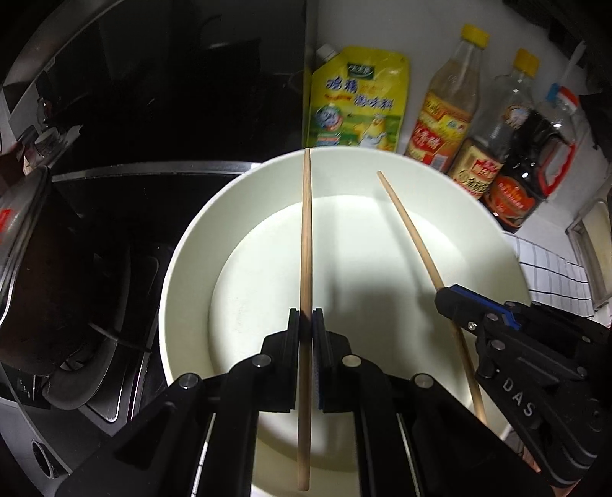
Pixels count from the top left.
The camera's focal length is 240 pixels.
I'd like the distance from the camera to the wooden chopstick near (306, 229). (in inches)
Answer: 5.8 inches
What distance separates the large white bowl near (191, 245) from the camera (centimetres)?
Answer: 15.1 centimetres
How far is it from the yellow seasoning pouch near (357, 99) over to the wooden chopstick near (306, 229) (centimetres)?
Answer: 21.8 centimetres
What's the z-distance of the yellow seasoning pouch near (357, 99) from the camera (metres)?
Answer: 0.245 metres
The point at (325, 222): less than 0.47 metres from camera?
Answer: yes
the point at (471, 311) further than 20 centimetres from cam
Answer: no
